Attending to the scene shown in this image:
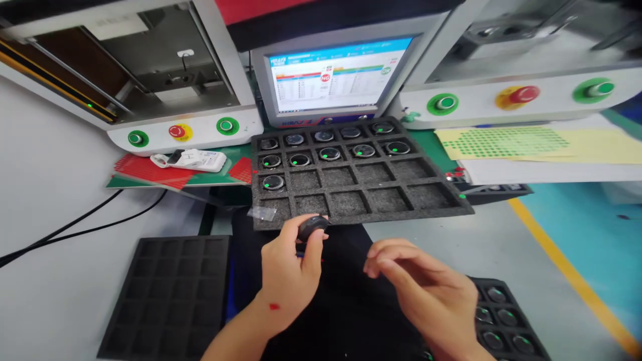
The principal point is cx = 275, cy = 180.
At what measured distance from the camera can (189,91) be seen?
413 mm

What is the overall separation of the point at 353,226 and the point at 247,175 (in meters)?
0.292

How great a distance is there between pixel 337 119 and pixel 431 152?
9.02 inches

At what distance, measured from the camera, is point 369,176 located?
324mm

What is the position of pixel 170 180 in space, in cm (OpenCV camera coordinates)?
(-27.5, -0.1, 41.8)

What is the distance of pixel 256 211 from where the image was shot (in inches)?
12.00

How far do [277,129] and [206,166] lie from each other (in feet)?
0.740

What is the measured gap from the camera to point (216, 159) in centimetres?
39.2

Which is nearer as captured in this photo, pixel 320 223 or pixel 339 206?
pixel 320 223

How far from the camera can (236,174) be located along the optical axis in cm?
39.7

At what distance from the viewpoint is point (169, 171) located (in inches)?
17.04

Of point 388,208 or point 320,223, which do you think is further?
point 388,208

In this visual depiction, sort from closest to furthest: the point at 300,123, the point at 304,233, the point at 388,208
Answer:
1. the point at 304,233
2. the point at 388,208
3. the point at 300,123

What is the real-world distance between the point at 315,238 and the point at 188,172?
386 mm

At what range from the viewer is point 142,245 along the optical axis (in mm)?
536

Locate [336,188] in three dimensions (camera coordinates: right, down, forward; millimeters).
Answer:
(115, 19, 306)

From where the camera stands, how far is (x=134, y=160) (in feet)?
1.540

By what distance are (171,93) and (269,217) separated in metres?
0.489

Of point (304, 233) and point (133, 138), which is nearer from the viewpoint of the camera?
point (304, 233)

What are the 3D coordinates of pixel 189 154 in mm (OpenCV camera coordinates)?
(-211, -86, 387)

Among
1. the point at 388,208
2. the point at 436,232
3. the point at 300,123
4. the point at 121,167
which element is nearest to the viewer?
the point at 388,208

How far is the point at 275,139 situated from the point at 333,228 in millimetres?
306

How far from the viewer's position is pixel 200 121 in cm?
40.7
